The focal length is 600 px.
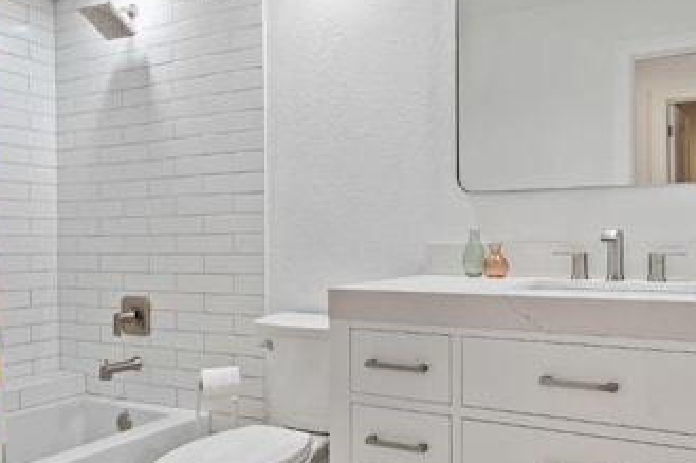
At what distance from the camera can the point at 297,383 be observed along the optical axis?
2.09 m

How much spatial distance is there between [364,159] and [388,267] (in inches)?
15.6

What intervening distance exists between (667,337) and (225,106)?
1968mm

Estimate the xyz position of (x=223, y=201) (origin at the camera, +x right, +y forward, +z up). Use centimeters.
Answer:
(-48, 255, 12)

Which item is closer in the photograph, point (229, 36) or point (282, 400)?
point (282, 400)

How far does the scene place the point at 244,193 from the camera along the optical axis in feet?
8.15

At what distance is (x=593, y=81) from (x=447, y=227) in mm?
647

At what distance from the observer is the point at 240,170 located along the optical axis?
2.50 metres

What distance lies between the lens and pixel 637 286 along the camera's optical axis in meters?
1.48

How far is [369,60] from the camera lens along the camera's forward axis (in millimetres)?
2162

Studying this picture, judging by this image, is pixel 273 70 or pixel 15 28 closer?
pixel 273 70

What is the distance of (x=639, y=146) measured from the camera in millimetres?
1619

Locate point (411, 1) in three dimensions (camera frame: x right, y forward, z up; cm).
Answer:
(23, 207, 79)

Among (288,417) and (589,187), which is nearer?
(589,187)

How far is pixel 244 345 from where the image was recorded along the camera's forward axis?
2.47m

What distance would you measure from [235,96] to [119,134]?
685 millimetres

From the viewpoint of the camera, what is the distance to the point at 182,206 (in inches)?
105

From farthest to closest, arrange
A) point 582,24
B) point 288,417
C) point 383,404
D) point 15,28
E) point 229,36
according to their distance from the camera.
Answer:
point 15,28 → point 229,36 → point 288,417 → point 582,24 → point 383,404

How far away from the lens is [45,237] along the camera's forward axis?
3.09m

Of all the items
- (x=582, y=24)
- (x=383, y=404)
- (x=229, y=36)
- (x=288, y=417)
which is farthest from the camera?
(x=229, y=36)

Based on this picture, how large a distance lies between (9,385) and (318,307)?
1.50m

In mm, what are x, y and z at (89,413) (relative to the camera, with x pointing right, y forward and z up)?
(-1119, 2874, -819)

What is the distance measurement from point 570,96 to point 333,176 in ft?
2.94
